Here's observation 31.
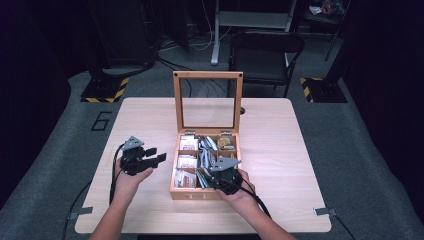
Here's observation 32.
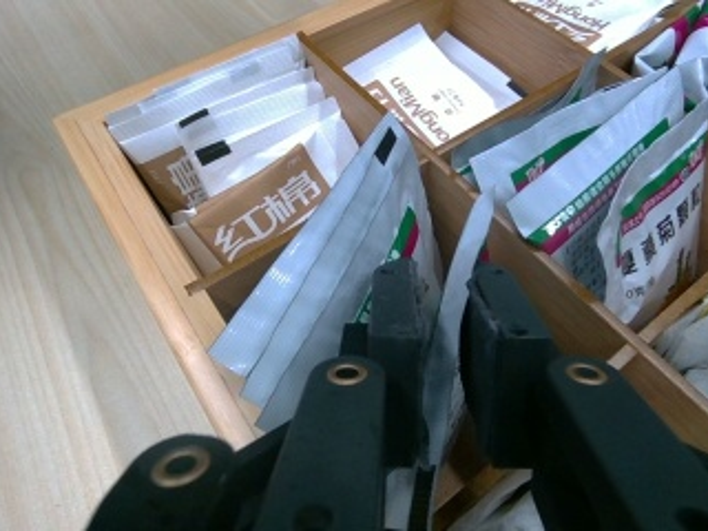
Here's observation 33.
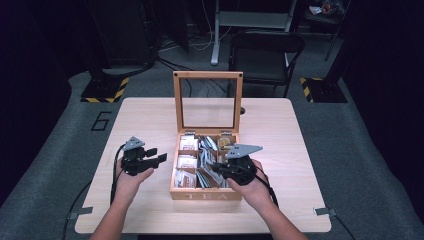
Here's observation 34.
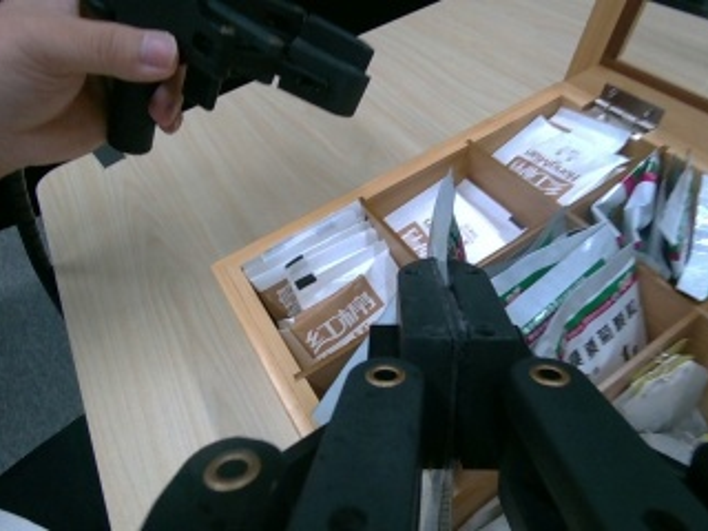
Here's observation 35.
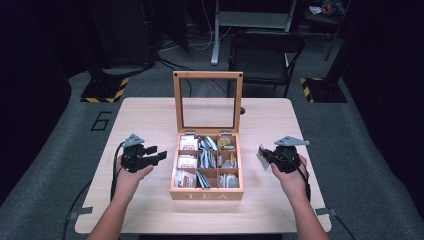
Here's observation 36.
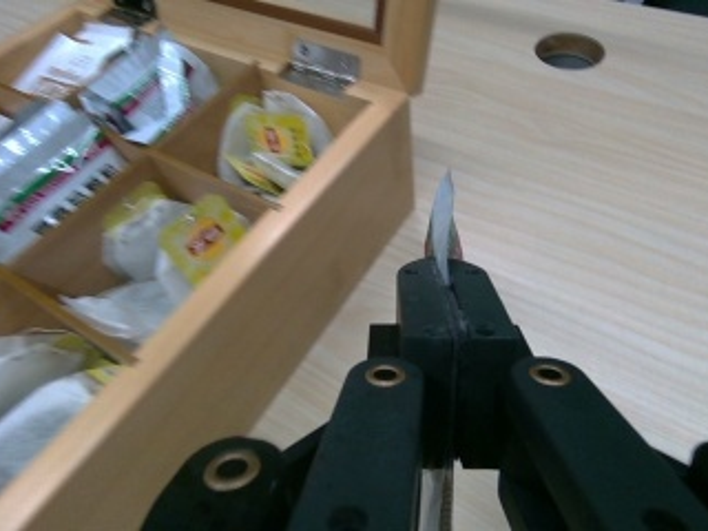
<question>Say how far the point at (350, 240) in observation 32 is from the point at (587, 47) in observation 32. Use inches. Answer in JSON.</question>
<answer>{"answer_in": 4.9}</answer>
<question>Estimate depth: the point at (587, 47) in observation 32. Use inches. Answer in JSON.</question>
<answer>{"answer_in": 6.4}</answer>
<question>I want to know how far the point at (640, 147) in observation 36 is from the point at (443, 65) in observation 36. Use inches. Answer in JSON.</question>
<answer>{"answer_in": 5.8}</answer>
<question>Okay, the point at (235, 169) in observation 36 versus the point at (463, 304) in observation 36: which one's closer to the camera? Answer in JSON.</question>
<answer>{"answer": "point at (463, 304) in observation 36"}</answer>
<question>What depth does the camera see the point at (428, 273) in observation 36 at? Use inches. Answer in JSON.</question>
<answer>{"answer_in": 4.2}</answer>
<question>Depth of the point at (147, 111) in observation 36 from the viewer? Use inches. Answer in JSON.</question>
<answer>{"answer_in": 8.6}</answer>
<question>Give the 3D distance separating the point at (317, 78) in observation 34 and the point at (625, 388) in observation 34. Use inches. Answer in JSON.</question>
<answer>{"answer_in": 7.4}</answer>
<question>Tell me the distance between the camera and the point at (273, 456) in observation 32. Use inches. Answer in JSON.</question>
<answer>{"answer_in": 2.6}</answer>
